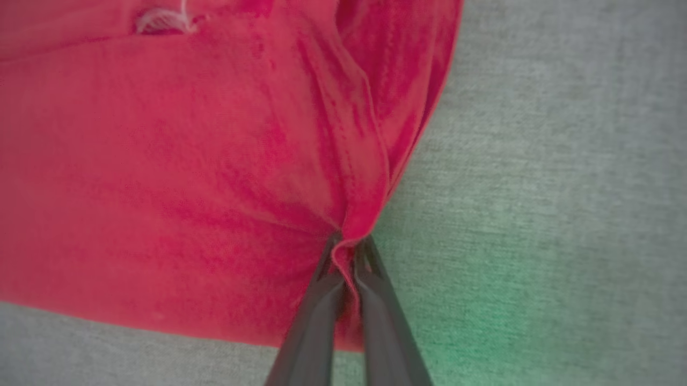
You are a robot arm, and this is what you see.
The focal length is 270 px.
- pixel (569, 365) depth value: 0.084m
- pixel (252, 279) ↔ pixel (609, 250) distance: 0.116m
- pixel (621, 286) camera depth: 0.080m
